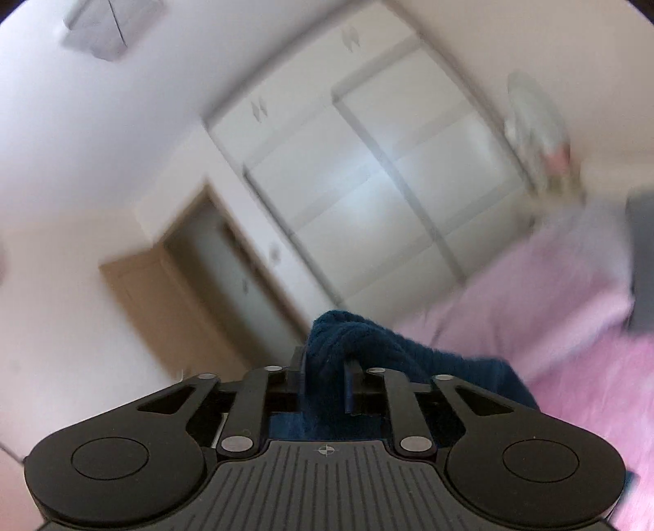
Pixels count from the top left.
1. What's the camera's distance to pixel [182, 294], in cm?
Approximately 241.4 cm.
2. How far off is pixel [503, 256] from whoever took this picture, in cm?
It's roughly 85.1 cm from the lens.
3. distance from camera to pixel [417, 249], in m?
About 2.024 m.
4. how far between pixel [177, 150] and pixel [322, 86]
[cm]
The distance is about 132.6 cm.
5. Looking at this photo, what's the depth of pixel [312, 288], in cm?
It's 222.5 cm away.
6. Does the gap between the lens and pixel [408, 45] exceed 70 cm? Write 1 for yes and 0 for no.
1
